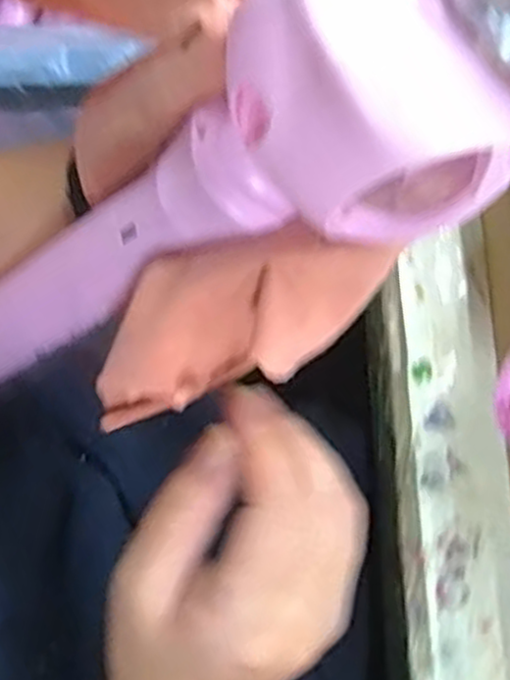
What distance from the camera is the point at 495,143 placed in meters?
0.175

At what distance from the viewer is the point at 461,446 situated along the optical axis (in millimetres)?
401

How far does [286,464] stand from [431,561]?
0.168m

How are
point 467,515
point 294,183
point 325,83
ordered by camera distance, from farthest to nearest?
1. point 467,515
2. point 294,183
3. point 325,83

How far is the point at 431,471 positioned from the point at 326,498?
15.4cm

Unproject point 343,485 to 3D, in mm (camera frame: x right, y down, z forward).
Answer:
(30, 47, 273)

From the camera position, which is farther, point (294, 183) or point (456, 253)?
point (456, 253)

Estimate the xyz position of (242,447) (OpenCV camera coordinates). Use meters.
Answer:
(-0.004, 0.033, 0.257)

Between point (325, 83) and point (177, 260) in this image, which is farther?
point (177, 260)

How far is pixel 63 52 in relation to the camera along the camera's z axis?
0.402m

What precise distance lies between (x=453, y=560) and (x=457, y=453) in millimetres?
49

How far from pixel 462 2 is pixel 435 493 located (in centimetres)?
28.1

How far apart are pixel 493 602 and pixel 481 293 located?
0.484ft

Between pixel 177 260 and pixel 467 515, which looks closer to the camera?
pixel 177 260

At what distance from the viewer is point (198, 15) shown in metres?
0.208

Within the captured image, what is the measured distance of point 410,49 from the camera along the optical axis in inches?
6.42

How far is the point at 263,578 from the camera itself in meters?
0.247

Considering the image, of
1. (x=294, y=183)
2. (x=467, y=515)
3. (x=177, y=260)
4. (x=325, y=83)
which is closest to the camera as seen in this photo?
(x=325, y=83)

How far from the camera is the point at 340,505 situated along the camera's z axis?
266 mm

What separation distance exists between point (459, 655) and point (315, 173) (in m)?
0.289

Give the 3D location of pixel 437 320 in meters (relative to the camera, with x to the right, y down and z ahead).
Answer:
(0.097, -0.012, 0.407)

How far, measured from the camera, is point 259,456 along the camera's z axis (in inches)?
10.03

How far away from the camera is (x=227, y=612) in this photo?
248mm
